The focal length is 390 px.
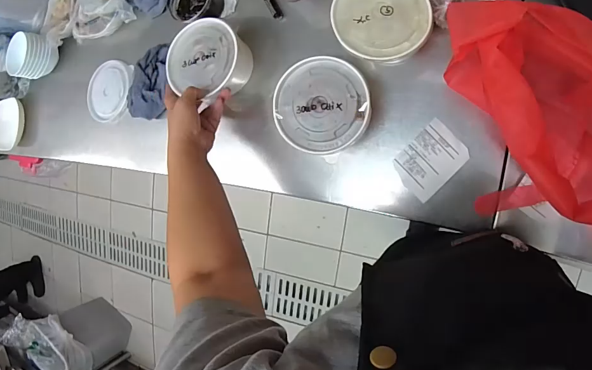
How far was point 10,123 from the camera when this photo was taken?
88.7 cm

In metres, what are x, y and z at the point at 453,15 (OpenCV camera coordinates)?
(0.196, -0.227, 0.442)

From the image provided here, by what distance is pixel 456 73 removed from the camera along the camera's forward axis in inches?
18.30

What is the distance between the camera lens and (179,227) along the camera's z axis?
438mm

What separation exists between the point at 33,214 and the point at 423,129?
2548 millimetres

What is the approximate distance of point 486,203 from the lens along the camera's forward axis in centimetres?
53.1

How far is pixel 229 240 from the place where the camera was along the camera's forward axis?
17.73 inches

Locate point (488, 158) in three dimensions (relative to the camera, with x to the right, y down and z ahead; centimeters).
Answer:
(28.0, -4.9, 52.5)

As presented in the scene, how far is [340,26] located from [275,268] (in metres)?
1.19

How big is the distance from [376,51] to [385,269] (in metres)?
0.33

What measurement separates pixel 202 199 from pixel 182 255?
86 millimetres

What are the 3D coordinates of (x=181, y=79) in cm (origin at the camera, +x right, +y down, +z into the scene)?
(-18.4, -17.6, 60.4)

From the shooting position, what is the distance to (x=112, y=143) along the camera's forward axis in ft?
2.62

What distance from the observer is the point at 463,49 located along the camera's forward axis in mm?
429

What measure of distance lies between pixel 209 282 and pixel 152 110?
1.426 feet

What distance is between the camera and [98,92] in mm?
772

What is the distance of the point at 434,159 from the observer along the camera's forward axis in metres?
0.55
